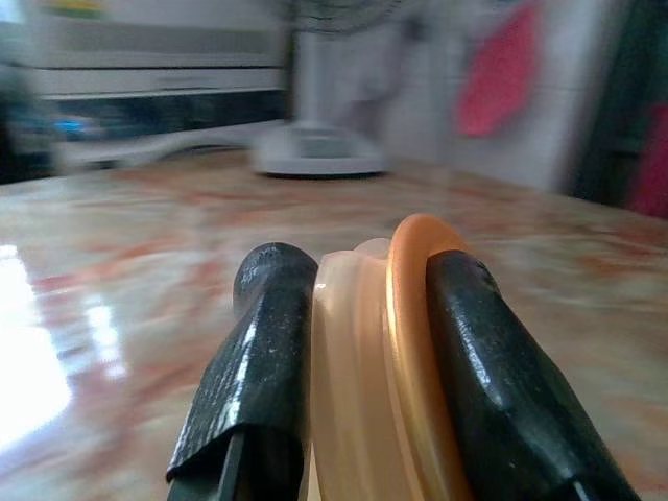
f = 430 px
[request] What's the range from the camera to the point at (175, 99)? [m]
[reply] 0.900
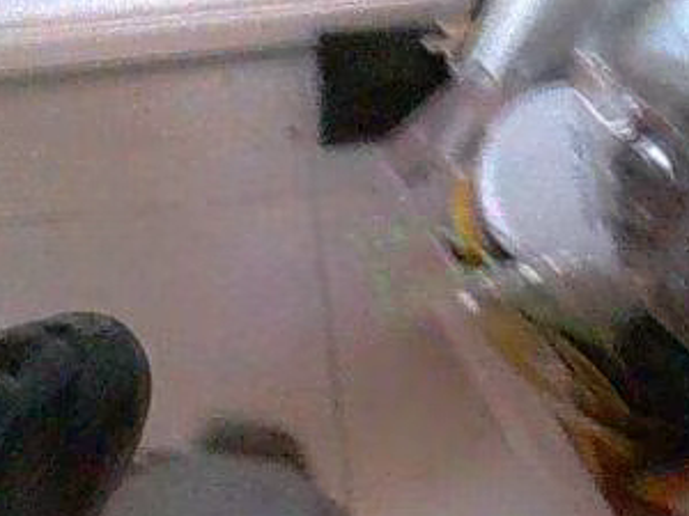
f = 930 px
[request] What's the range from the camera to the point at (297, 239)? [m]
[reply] 0.566
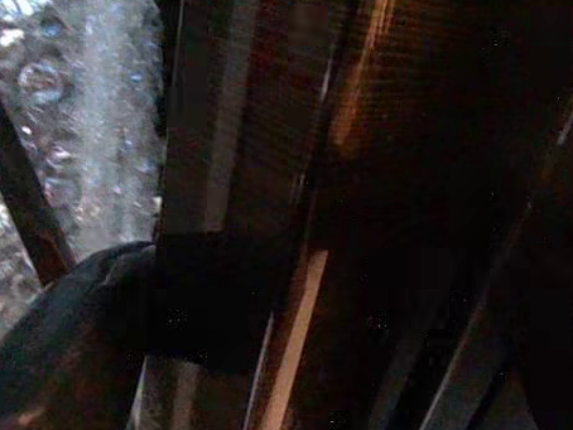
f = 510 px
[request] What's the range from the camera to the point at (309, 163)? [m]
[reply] 0.065
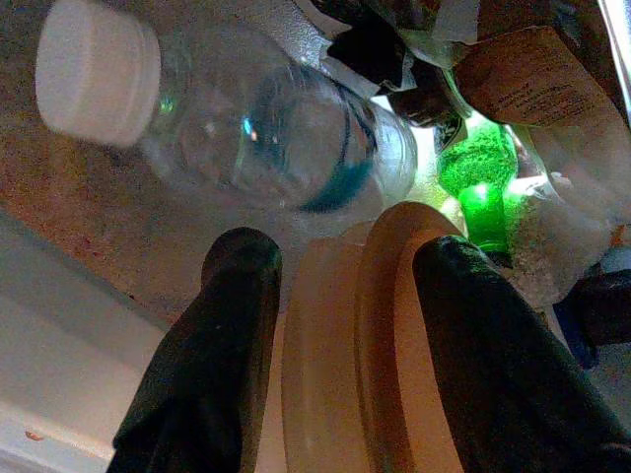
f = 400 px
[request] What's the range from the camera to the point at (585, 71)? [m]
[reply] 0.220
